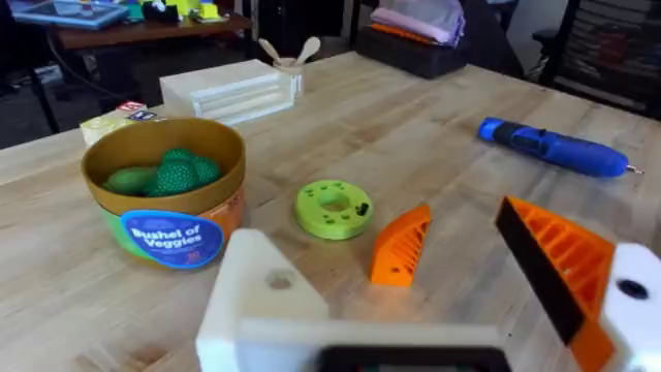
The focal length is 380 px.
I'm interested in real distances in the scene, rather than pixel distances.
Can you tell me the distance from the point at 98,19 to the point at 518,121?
1364mm

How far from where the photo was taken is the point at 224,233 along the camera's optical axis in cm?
35.3

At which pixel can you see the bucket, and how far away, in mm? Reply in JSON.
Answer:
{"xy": [165, 191], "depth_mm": 301}

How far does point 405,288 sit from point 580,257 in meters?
0.244

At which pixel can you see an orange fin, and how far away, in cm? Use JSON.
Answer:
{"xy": [559, 257], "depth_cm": 13.2}

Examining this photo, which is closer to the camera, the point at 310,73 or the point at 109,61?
the point at 310,73

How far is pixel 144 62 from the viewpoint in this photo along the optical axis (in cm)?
272.0

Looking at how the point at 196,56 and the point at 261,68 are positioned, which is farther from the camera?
the point at 196,56

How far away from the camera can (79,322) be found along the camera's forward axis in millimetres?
307

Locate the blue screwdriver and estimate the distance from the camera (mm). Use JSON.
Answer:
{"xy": [554, 147], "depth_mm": 558}

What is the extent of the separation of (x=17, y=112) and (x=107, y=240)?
2.410 metres

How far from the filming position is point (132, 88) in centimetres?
142.6

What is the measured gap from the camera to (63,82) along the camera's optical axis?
2324 millimetres

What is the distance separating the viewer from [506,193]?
505 mm

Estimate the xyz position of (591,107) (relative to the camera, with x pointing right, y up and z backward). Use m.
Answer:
(0.553, 0.171, -0.788)

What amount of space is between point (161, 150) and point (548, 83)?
5.973ft

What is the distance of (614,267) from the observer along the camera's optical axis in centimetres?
11.6

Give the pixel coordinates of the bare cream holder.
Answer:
[258, 295]

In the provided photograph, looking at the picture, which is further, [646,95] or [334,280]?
[646,95]

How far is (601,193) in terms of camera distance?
0.524 m

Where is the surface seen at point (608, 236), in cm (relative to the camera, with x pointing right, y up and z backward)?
(33.9, -5.6, -45.2)
